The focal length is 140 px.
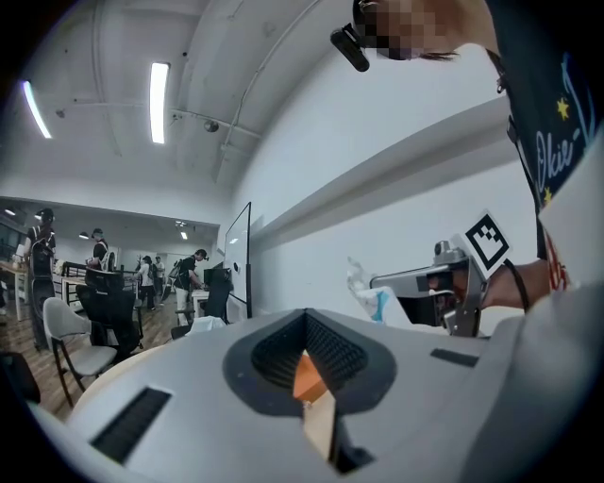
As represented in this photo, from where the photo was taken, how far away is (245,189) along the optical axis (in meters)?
2.022

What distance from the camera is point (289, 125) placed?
1.157m

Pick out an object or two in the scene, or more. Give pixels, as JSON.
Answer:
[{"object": "box", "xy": [307, 377]}]

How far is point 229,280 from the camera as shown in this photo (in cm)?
153.8

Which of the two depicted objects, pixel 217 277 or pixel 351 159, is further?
pixel 217 277

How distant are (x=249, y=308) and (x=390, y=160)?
4.214 feet

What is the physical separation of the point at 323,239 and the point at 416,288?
0.770 metres

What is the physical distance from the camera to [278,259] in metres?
1.326

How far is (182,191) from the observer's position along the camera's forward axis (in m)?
2.388

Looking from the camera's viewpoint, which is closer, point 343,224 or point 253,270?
point 343,224

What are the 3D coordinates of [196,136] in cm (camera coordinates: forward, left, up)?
(173.6, 180.1, 177.7)

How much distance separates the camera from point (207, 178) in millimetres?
2763

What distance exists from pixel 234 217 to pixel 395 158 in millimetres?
2503

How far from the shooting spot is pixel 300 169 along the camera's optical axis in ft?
2.966

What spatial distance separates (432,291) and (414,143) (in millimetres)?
579

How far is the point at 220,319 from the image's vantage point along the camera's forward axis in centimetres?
122.4

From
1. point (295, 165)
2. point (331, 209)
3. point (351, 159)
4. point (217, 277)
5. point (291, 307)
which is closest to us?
point (351, 159)

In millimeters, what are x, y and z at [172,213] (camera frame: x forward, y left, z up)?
(2226, 2626, 553)
